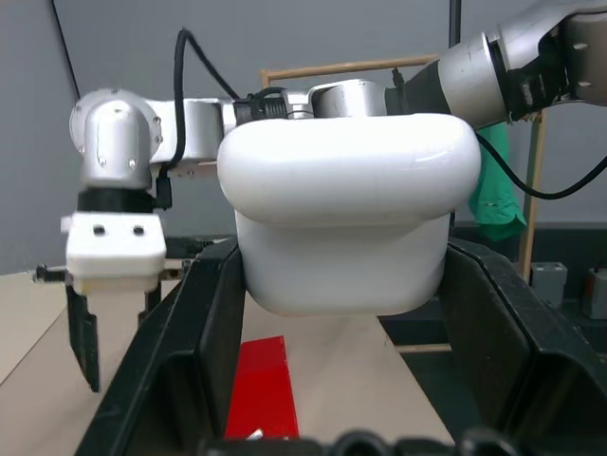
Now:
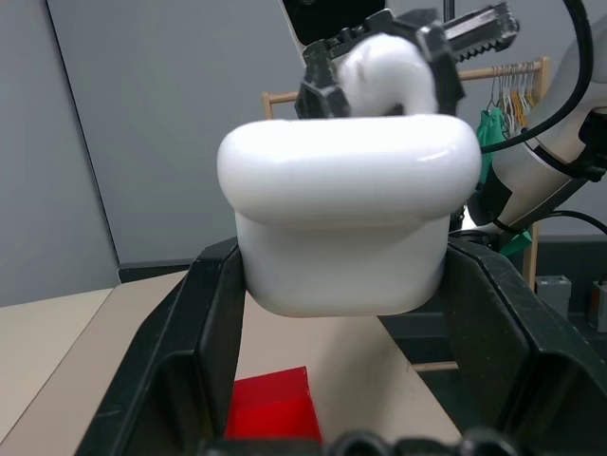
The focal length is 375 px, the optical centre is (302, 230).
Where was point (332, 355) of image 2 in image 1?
[313, 329]
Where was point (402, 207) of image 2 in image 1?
on the gripper
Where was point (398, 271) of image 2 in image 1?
moved
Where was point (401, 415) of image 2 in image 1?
[375, 387]
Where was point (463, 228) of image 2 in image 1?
hidden
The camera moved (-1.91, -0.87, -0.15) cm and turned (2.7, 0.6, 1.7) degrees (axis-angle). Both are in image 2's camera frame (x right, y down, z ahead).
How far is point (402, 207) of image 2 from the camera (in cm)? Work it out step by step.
Match in image 1: it moves with the camera, so can't triangulate
Depth ~ 6.9 cm
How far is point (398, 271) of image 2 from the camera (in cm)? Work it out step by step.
Match in image 1: it moved, so can't triangulate
Depth ~ 8.5 cm
